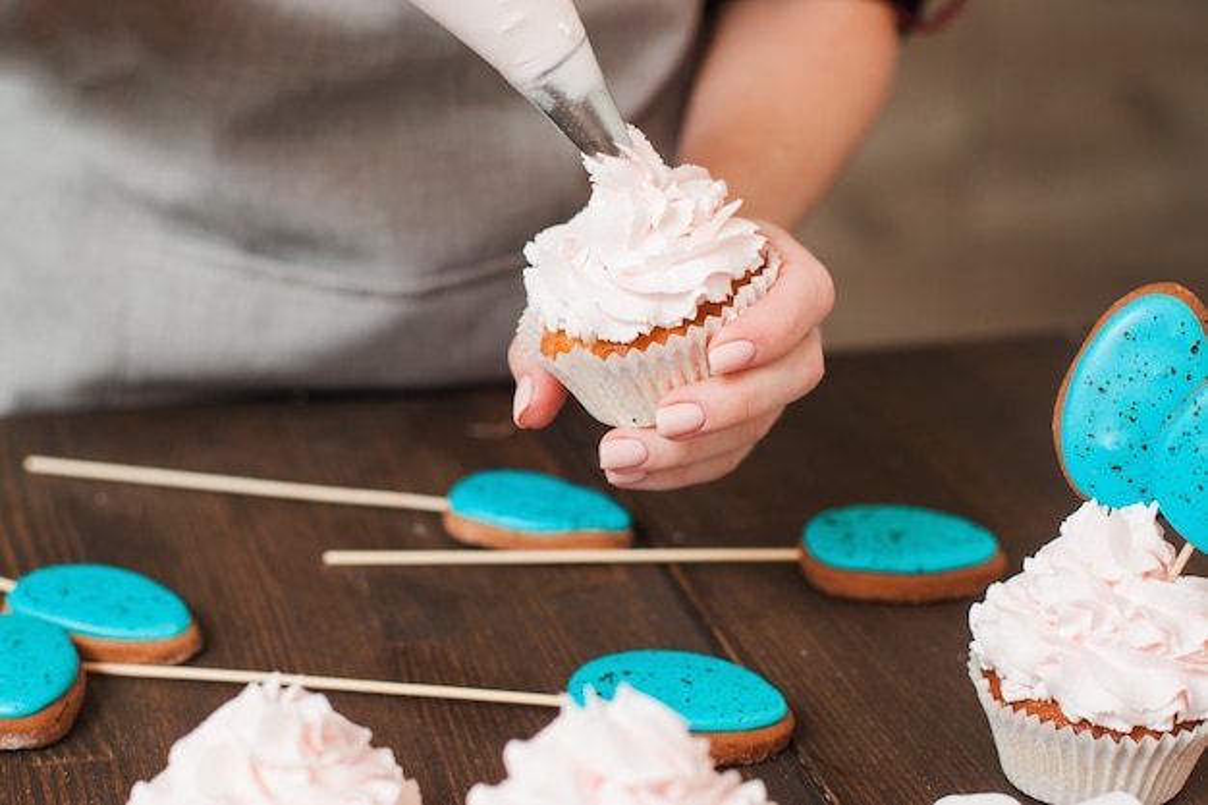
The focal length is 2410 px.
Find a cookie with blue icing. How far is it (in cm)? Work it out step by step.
Pixel: (699, 697)
Endpoints: (591, 661), (792, 732)
Apparent span = √((792 − 591)² + (732 − 661)²) = 213 px
Physical span ≈ 5.8 cm
Distance from the camera = focal length × physical span / apparent span = 2410 × 5.8 / 213 = 65.6 cm
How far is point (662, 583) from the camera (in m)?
0.74
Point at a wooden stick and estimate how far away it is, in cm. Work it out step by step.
Pixel: (323, 682)
Endpoints: (87, 666), (558, 701)
Apparent span = √((558 − 87)² + (701 − 666)²) = 472 px
Physical span ≈ 13.4 cm
Distance from the camera = focal length × physical span / apparent span = 2410 × 13.4 / 472 = 68.4 cm
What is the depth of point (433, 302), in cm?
86.5
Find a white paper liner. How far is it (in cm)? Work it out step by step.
Pixel: (639, 367)
Endpoints: (566, 387), (774, 278)
Apparent span = √((774 − 566)² + (387 − 278)²) = 235 px
Physical span ≈ 6.9 cm
Distance from the camera = focal length × physical span / apparent span = 2410 × 6.9 / 235 = 70.8 cm
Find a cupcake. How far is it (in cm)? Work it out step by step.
Pixel: (641, 282)
Endpoints: (576, 394), (703, 170)
Apparent span = √((703 − 576)² + (394 − 170)²) = 257 px
Physical span ≈ 7.4 cm
Distance from the camera = focal length × physical span / apparent span = 2410 × 7.4 / 257 = 69.4 cm
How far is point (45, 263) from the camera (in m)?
0.85
